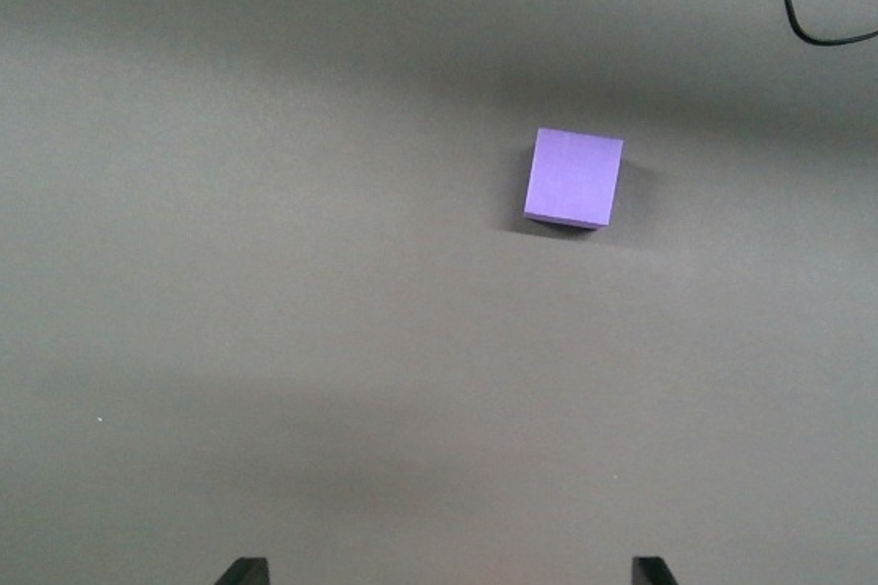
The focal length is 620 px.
the purple block real width - 6 centimeters
the purple block z-depth - 43 centimeters
